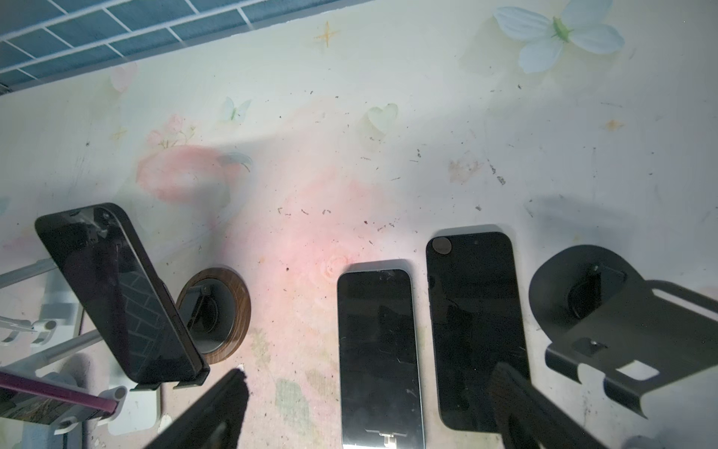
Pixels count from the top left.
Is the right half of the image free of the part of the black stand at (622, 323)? no
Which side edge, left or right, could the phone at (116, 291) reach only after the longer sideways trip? right
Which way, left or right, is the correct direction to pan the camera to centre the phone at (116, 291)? left
